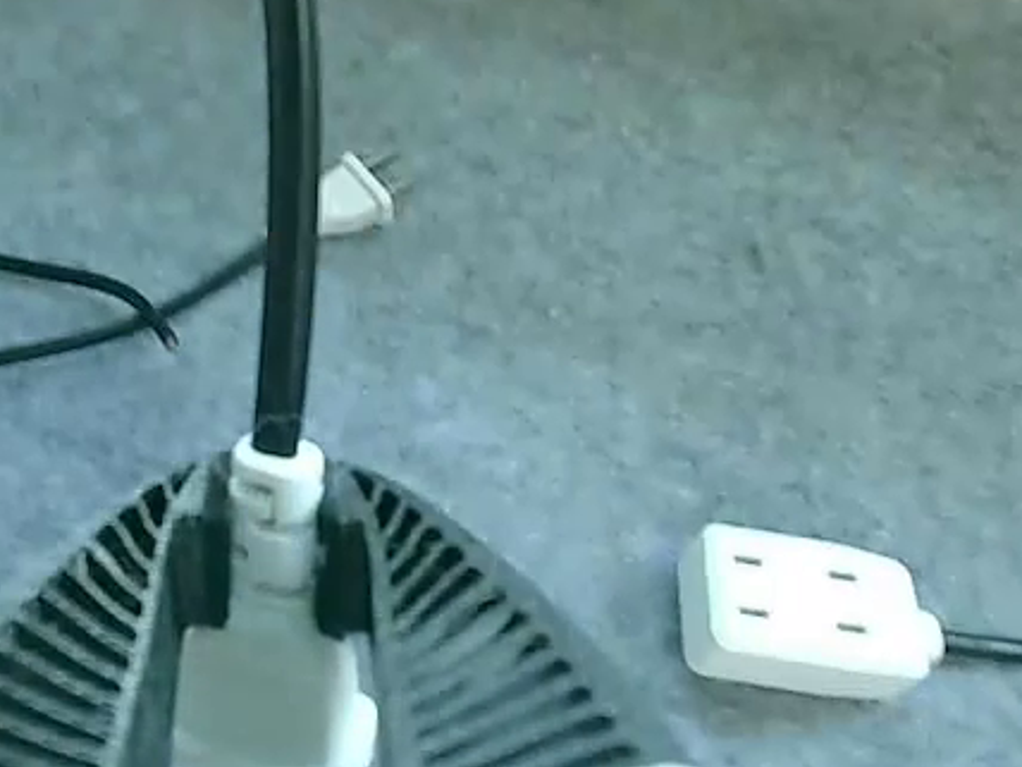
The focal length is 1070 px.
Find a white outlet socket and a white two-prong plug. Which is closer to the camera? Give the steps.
White outlet socket: at (803, 610), depth: about 23.5 cm
White two-prong plug: at (271, 665), depth: about 12.7 cm
Depths: 12.7 < 23.5
Closer: white two-prong plug
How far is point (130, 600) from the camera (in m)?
0.102
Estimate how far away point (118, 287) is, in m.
0.315
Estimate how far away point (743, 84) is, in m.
0.368
